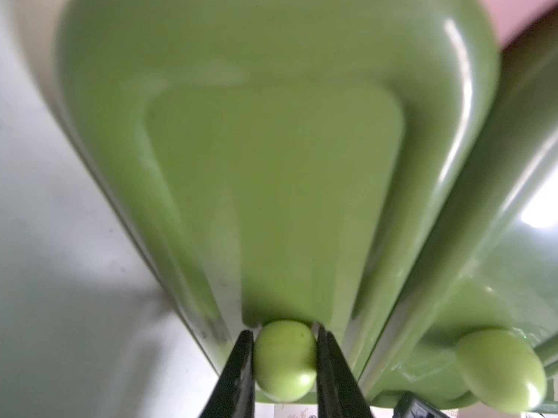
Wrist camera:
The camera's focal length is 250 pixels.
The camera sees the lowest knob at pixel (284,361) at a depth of 8 centimeters.
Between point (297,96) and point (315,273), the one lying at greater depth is point (315,273).
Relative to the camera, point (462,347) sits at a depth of 10 centimeters.
